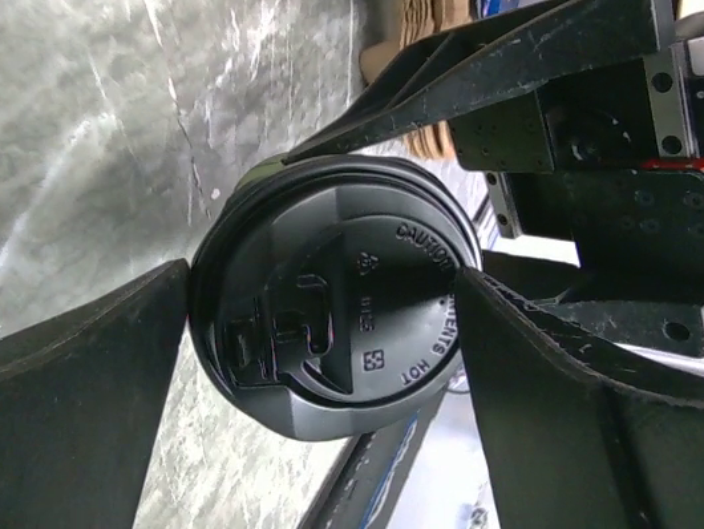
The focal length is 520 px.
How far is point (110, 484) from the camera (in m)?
0.10
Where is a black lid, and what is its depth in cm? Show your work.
Pixel: (326, 266)
Opposite edges: (320, 438), (344, 157)
Size in pixels = √((344 − 320)² + (438 − 157)²) = 282 px
True size ≈ 8.2 cm
Distance = focal length × true size ÷ size in pixels = 520 × 8.2 ÷ 282 = 15.1 cm
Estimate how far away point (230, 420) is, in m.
0.29
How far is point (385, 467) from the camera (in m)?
0.50
